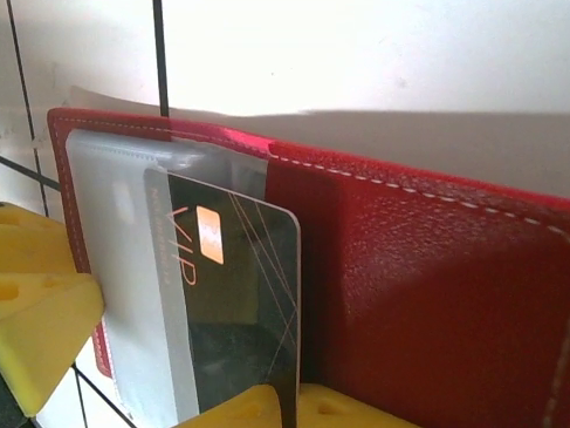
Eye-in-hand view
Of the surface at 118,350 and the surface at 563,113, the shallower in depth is the surface at 563,113.
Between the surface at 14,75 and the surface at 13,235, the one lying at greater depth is the surface at 14,75.
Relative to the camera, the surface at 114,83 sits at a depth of fourteen centimetres.
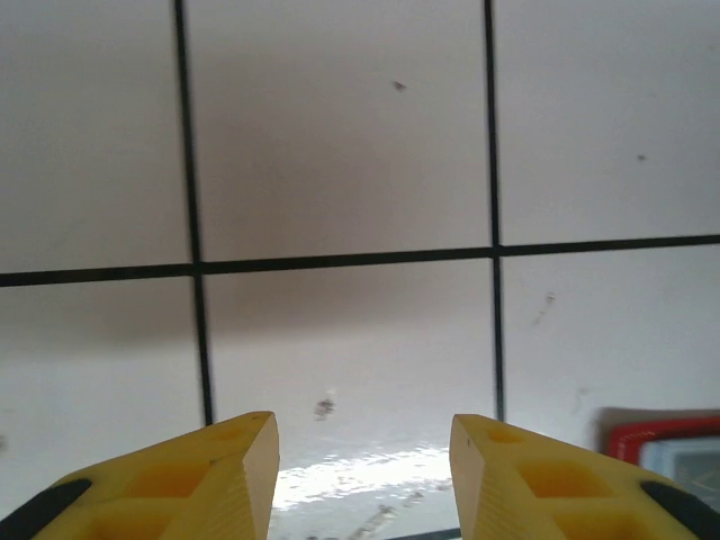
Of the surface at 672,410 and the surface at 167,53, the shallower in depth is the surface at 167,53.
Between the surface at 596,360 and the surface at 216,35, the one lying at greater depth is the surface at 596,360.
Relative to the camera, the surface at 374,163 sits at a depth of fifteen centimetres.
